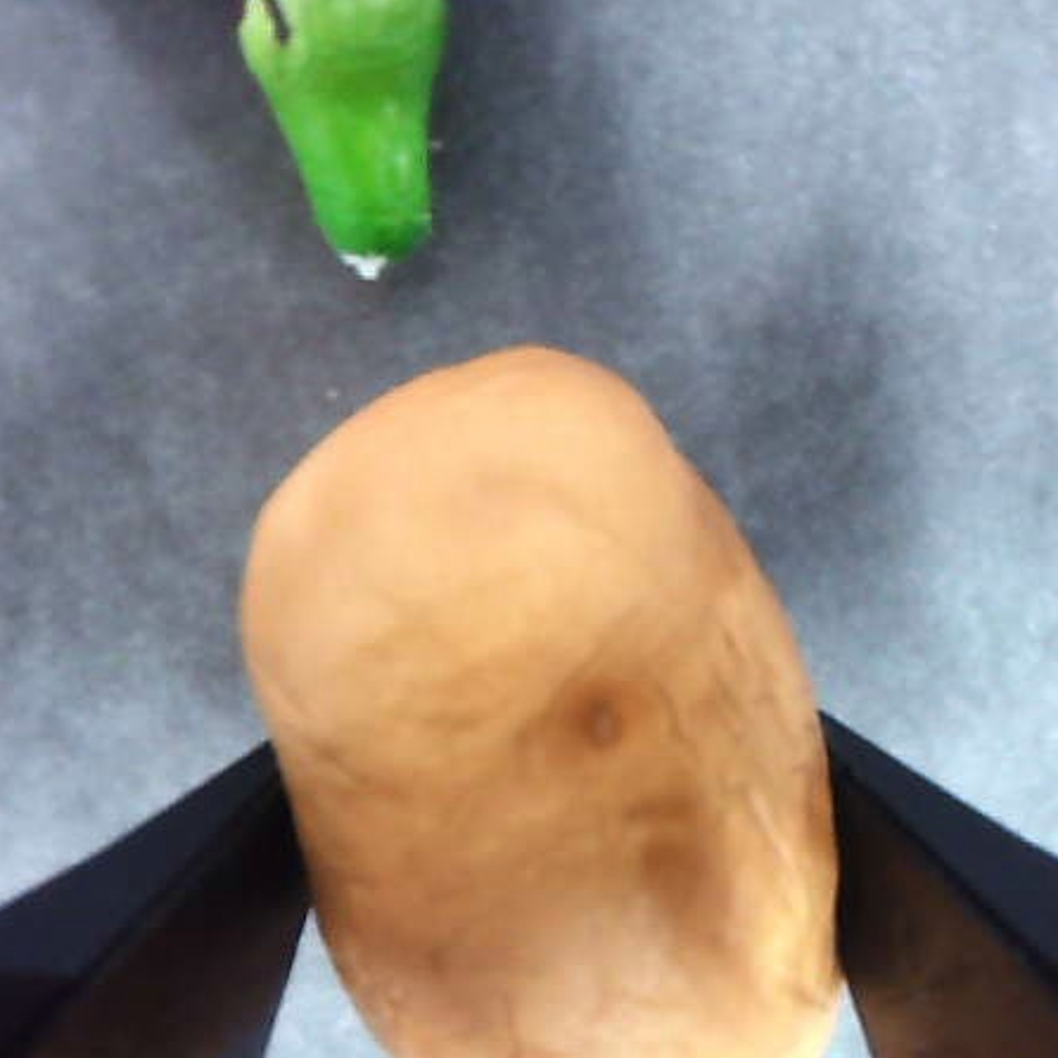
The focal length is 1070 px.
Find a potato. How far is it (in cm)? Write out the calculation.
Position in the image: (546, 717)
Edge pixels: (296, 822), (805, 677)
Size in the image = √((805 − 296)² + (822 − 677)²) = 529 px
Real size ≈ 5.1 cm
Distance = focal length × real size / size in the image = 1070 × 5.1 / 529 = 10.3 cm
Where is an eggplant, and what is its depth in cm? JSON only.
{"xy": [357, 100], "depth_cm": 11.6}
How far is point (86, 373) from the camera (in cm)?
13.8
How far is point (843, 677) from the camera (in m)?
0.159
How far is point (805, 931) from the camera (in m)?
0.103
